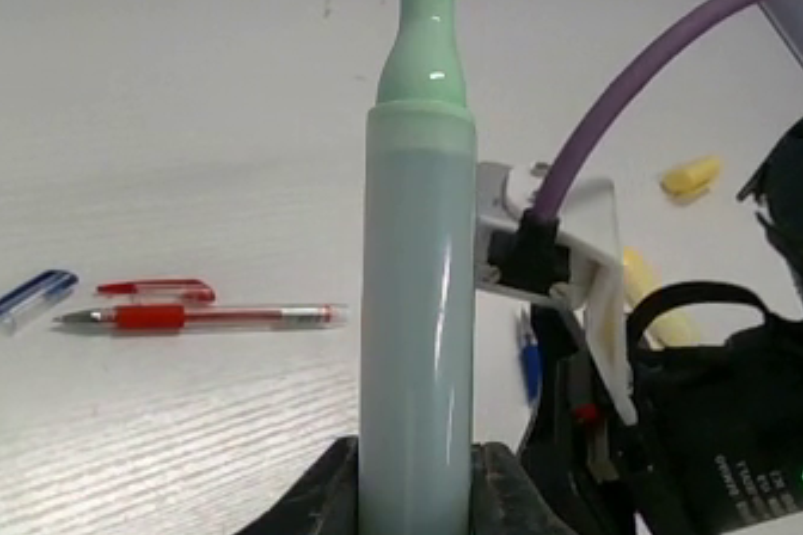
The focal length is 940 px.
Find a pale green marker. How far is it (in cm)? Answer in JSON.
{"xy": [421, 139], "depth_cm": 11.7}
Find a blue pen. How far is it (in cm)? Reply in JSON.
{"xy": [51, 287], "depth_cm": 39.7}
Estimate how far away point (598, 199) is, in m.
0.27
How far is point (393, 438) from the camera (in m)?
0.12
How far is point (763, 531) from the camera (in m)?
0.53
